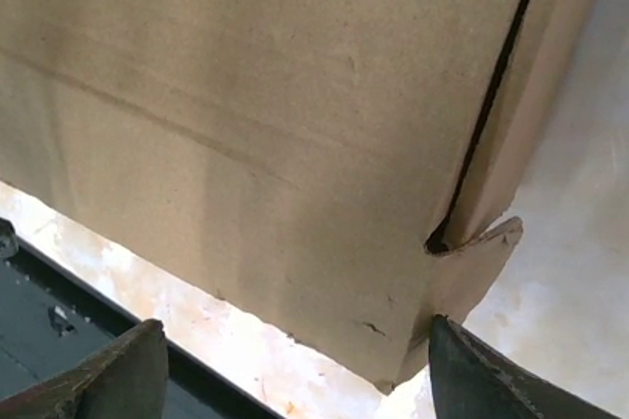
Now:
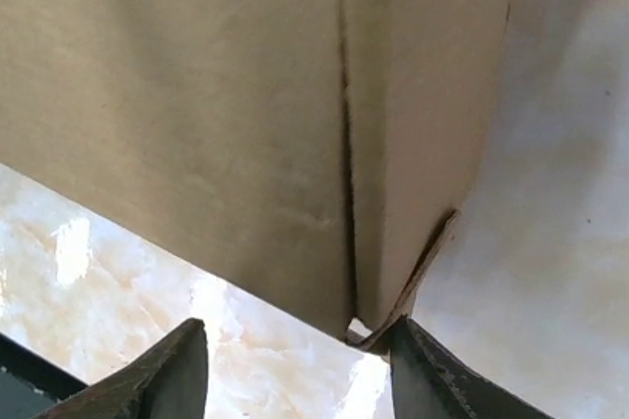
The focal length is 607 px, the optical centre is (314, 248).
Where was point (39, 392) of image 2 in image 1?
hidden
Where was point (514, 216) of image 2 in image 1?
[614, 188]
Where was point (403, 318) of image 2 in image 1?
on the gripper
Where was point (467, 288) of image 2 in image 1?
[560, 258]
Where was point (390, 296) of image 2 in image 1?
moved
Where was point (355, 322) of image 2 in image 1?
moved
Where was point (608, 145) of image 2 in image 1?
out of view
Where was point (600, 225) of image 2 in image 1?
out of view
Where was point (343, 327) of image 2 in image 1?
moved
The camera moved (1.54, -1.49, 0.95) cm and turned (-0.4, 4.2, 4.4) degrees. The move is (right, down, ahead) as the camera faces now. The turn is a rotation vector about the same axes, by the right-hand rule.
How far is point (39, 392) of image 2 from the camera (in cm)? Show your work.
Same point in image 1: hidden, so can't triangulate
Estimated depth ≈ 28.8 cm
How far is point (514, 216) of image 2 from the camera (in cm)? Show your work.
Same point in image 1: (614, 188)
Lens distortion: small
Corrected for the turn = (614, 188) rotated by (0.4, -4.2, -4.4) degrees = (555, 165)
Shift in y = 165 - 216 = -51 px
Pixels from centre = 165 - 248 = -83 px
Depth = (focal length * move down - pixels from centre * move ahead) / shift = (607 * (-1.49) - (-83) * 0.95) / (-51) = (-904.43 - (-78.85)) / (-51) = -825.58 / (-51) = 16.2 cm
